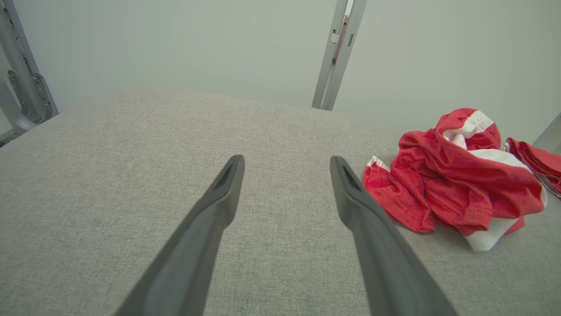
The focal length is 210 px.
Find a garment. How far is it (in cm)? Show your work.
Pixel: (456, 180)
Opposite edges: (404, 225), (502, 151)
Size in pixels = sqrt((502 - 404)^2 + (225 - 151)^2) = 123 px
Physical size: about 12.0 cm
Depth = focal length * physical size / size in pixels = 210 * 12.0 / 123 = 20.5 cm
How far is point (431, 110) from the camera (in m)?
0.783
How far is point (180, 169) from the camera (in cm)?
24.5
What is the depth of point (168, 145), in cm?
27.6
